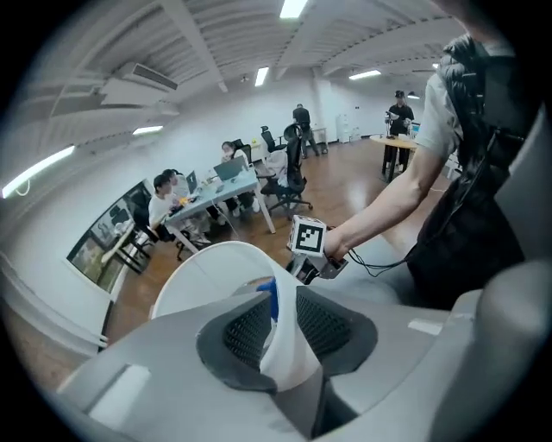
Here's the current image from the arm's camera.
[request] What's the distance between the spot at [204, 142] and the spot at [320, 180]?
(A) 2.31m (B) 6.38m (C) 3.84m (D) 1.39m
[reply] (C)
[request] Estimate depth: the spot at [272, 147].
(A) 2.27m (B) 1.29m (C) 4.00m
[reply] (C)
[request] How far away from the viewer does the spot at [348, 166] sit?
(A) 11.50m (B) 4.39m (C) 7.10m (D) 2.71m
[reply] (D)
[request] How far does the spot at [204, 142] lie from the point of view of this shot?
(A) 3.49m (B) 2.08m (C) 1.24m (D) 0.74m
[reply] (A)
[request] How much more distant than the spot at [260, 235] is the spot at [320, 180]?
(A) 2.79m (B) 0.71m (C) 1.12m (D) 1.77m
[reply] (B)
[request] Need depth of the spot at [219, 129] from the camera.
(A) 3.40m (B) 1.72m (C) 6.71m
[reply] (A)
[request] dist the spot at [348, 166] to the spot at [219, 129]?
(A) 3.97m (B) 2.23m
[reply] (A)
